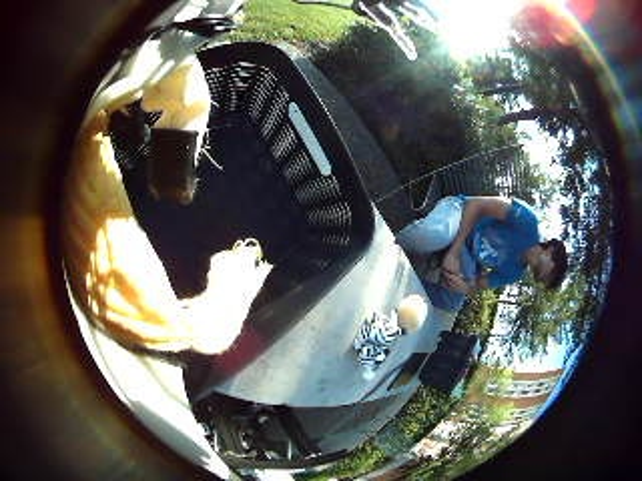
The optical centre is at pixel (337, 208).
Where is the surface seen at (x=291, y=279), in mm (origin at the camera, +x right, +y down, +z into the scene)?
(-51, 70, 174)

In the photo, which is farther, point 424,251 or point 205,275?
point 424,251

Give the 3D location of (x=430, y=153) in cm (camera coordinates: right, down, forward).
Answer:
(86.3, -61.4, 112.2)

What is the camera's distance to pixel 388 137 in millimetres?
1230

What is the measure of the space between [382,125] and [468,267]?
4.258 ft

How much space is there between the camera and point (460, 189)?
3.848 feet

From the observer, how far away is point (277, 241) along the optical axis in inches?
9.53

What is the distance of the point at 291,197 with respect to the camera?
0.851 ft

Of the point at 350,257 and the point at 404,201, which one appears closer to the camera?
the point at 350,257

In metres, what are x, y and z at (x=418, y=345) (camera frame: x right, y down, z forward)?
(0.460, 0.672, 0.592)

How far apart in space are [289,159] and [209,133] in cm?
14.7

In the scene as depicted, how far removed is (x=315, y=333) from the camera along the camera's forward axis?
27.6 cm

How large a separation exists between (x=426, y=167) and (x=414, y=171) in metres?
0.13

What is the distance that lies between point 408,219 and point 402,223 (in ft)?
0.42

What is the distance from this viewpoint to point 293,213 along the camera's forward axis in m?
0.26

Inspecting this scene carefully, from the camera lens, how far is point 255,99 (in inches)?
6.93

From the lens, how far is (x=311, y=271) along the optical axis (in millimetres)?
172

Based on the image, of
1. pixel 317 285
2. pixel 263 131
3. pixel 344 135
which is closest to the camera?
pixel 317 285

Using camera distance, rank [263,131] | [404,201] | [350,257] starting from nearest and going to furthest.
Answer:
[350,257] < [263,131] < [404,201]

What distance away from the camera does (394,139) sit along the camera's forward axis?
1.22 m

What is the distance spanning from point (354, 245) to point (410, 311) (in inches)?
15.34

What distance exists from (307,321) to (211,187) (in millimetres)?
297

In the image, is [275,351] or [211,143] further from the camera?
[275,351]
